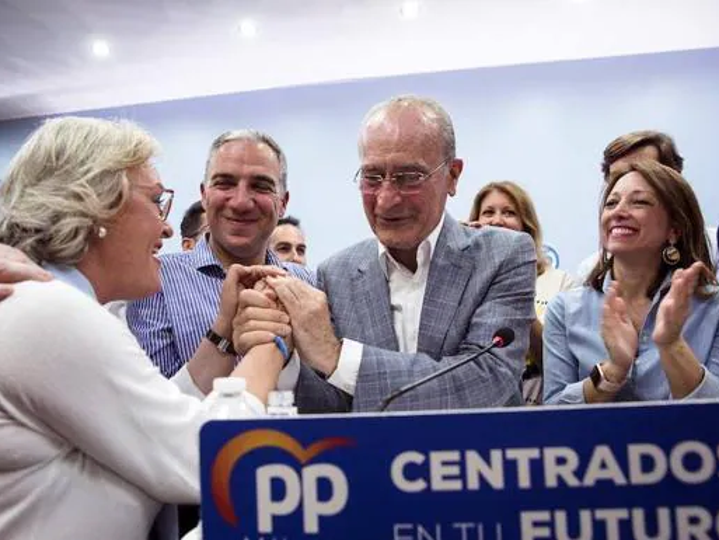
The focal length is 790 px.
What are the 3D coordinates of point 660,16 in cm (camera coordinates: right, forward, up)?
(190, 500, 160)

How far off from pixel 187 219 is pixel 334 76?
2.14 m

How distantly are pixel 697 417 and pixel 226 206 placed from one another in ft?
5.21

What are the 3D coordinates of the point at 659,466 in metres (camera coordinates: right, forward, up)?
(0.27, 0.72, -0.18)

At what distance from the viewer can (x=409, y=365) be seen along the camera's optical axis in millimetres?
1581

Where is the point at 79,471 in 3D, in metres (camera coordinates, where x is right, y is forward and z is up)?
(-0.43, 1.19, -0.31)

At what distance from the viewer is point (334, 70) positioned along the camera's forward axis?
5748 mm

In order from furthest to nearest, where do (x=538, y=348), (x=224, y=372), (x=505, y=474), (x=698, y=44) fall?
(x=698, y=44) → (x=538, y=348) → (x=224, y=372) → (x=505, y=474)

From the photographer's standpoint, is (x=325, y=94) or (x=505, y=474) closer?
(x=505, y=474)

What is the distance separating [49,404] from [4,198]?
1.64 feet

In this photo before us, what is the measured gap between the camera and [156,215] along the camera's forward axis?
1565 mm

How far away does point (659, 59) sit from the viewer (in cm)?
542

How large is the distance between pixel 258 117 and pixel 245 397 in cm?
491

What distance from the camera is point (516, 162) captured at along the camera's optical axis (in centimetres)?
552

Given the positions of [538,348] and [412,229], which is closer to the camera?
[412,229]

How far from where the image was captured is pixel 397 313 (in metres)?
1.82

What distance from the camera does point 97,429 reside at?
1.15 m

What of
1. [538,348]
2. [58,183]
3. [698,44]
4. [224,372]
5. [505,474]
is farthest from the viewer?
[698,44]

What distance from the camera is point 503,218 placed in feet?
10.4

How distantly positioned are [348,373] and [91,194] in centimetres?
60

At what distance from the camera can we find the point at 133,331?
2008 millimetres

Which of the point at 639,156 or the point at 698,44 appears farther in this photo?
the point at 698,44

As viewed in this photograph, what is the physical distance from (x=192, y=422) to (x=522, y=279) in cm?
86
